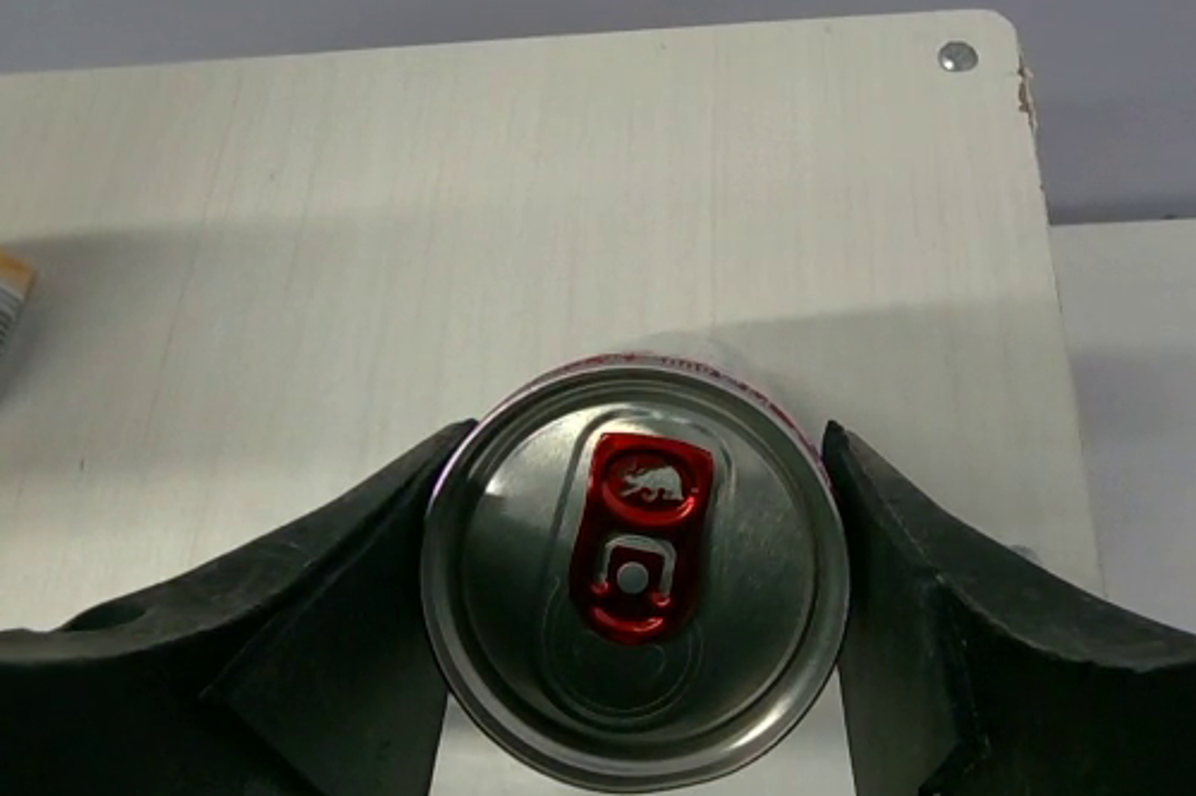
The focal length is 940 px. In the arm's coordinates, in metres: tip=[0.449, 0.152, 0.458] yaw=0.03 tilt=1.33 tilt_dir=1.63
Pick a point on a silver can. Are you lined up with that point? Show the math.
Silver can: at (639, 560)
Where the gripper would land if lowered vertically: (648, 446)
Offset right in the picture ≈ 0.003 m
Offset up in the picture ≈ -0.023 m
Picture right, in the arm's axes = (cos(yaw), sin(yaw)) = (cos(0.03), sin(0.03)) = (1.000, 0.030)
Picture up, in the arm's axes = (-sin(yaw), cos(yaw)) = (-0.030, 1.000)
Move = offset right · picture right + offset up · picture up = 0.003 · (1.000, 0.030) + (-0.023) · (-0.030, 1.000) = (0.004, -0.023) m
Goal = tip + move = (0.449, 0.152) + (0.004, -0.023) = (0.453, 0.129) m
Distance to move = √(0.004² + (-0.023)²) = 0.023 m
Lined up (within 0.02 m)? 0.023 ≥ 0.02, so no
